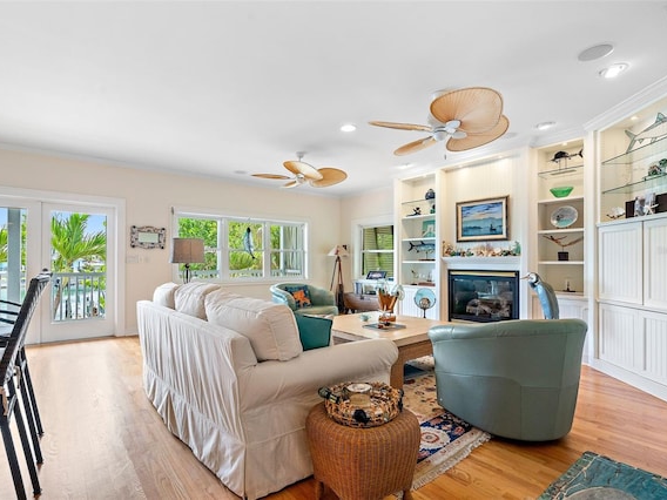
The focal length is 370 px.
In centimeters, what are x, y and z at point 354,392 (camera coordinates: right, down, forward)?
(10, 69, 176)

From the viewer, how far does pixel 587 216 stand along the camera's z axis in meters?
4.06

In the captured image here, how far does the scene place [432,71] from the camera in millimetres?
2827

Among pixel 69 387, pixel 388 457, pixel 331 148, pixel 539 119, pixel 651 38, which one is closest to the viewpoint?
pixel 388 457

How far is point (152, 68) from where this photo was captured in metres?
2.71

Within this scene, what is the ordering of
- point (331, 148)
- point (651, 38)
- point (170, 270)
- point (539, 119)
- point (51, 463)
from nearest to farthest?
point (51, 463) → point (651, 38) → point (539, 119) → point (331, 148) → point (170, 270)

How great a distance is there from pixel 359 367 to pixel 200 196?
4.88m

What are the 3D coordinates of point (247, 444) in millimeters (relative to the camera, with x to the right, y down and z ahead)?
(-406, 911, 1703)

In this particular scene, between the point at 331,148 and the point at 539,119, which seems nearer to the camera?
the point at 539,119

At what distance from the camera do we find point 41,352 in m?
4.28

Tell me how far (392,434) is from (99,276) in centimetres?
514

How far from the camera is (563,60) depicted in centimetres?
272

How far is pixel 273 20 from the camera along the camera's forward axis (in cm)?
220

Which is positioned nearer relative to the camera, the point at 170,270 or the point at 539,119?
the point at 539,119

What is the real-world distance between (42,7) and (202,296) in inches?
74.8

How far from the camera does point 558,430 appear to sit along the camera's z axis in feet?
7.38

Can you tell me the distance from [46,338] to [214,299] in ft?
13.6

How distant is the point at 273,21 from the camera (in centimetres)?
221

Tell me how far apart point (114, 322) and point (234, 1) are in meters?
4.85

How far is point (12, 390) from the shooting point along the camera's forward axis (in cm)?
174

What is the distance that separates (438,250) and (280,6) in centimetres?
416

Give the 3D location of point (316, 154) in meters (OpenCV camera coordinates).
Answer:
(-0.24, -1.30, 4.98)

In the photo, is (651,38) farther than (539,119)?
No
